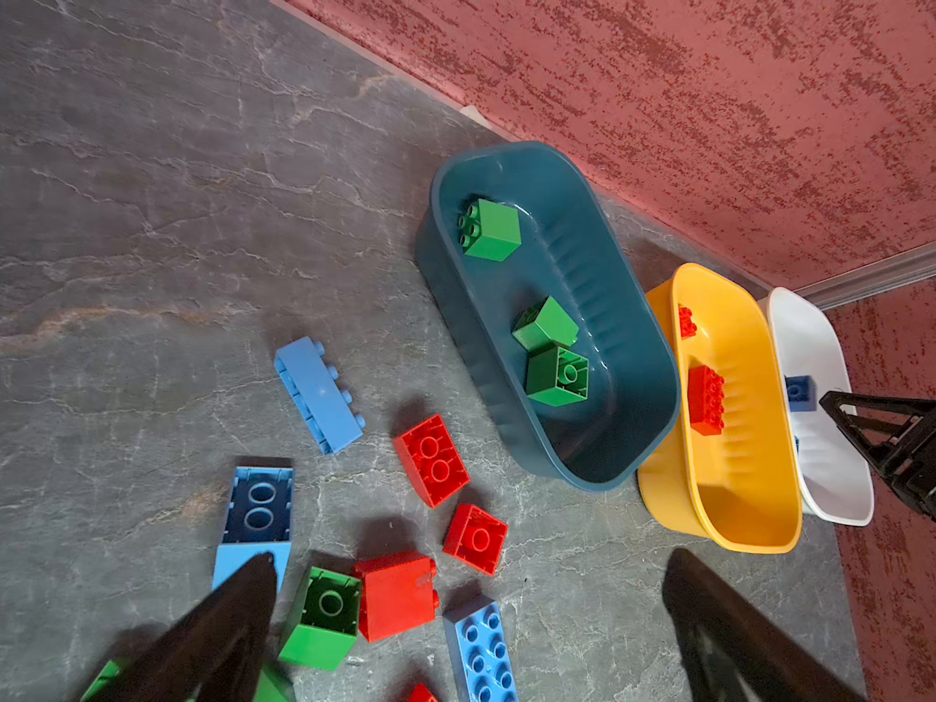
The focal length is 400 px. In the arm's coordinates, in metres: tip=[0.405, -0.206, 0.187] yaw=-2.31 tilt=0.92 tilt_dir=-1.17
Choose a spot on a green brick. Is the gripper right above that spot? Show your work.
Green brick: at (320, 632)
Going straight down, the gripper lands at: (327, 531)
Error right in the image ~ -0.005 m
Error up in the image ~ -0.042 m
Image right, in the arm's axes = (cos(yaw), sin(yaw)) = (cos(-2.31), sin(-2.31)) = (-0.674, -0.739)
Image up, in the arm's axes = (-sin(yaw), cos(yaw)) = (0.739, -0.674)
Move = error right * image right + error up * image up = -0.005 * (-0.674, -0.739) + (-0.042) * (0.739, -0.674) = (-0.028, 0.032) m
Target = tip + move = (0.405, -0.206) + (-0.028, 0.032) = (0.377, -0.174) m
Length of the move = sqrt((-0.028)**2 + 0.032**2) = 0.043 m
Lined up (within 0.02 m)? 0.043 >= 0.02, so no
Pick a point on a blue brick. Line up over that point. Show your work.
Blue brick: at (308, 378)
Going straight down, the gripper lands at: (327, 531)
Error right in the image ~ -0.025 m
Error up in the image ~ 0.078 m
Image right, in the arm's axes = (cos(yaw), sin(yaw)) = (cos(-2.31), sin(-2.31)) = (-0.674, -0.739)
Image up, in the arm's axes = (-sin(yaw), cos(yaw)) = (0.739, -0.674)
Move = error right * image right + error up * image up = -0.025 * (-0.674, -0.739) + 0.078 * (0.739, -0.674) = (0.074, -0.034) m
Target = tip + move = (0.405, -0.206) + (0.074, -0.034) = (0.479, -0.240) m
Length of the move = sqrt(0.074**2 + (-0.034)**2) = 0.081 m
Lined up to begin with (within 0.02 m)? 0.081 >= 0.02, so no
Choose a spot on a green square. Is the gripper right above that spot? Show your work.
Green square: at (558, 369)
Going straight down, the gripper lands at: (327, 531)
Error right in the image ~ 0.154 m
Error up in the image ~ 0.105 m
Image right, in the arm's axes = (cos(yaw), sin(yaw)) = (cos(-2.31), sin(-2.31)) = (-0.674, -0.739)
Image up, in the arm's axes = (-sin(yaw), cos(yaw)) = (0.739, -0.674)
Move = error right * image right + error up * image up = 0.154 * (-0.674, -0.739) + 0.105 * (0.739, -0.674) = (-0.026, -0.185) m
Target = tip + move = (0.405, -0.206) + (-0.026, -0.185) = (0.379, -0.391) m
Length of the move = sqrt((-0.026)**2 + (-0.185)**2) = 0.187 m
Lined up (within 0.02 m)? 0.187 >= 0.02, so no
